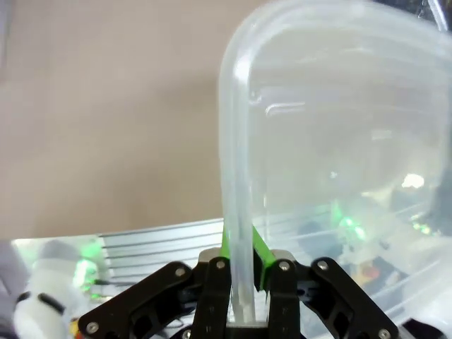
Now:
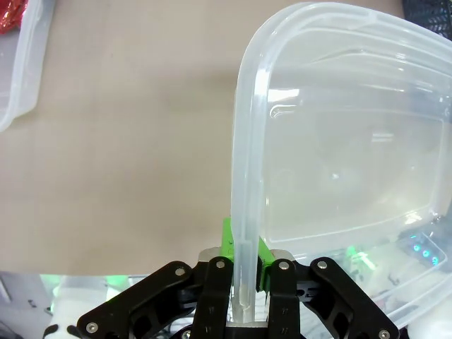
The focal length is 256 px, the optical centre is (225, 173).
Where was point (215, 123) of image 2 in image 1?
[162, 70]
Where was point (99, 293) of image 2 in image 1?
[73, 264]
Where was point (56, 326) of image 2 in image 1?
[28, 293]
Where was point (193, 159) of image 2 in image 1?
[143, 107]
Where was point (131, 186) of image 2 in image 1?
[85, 139]
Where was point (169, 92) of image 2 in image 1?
[117, 44]
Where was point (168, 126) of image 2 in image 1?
[117, 76]
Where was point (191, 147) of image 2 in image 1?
[140, 95]
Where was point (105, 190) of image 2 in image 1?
[61, 144]
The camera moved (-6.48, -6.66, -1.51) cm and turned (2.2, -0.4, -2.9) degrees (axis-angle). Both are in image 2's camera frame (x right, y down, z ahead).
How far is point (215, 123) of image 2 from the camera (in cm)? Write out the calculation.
Match in image 1: (162, 70)
Lens distortion: too large to triangulate
Depth by eye ≈ 35.6 cm
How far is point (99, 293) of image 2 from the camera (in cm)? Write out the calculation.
Match in image 1: (73, 264)
Lens distortion: too large to triangulate
Depth by eye ≈ 47.9 cm
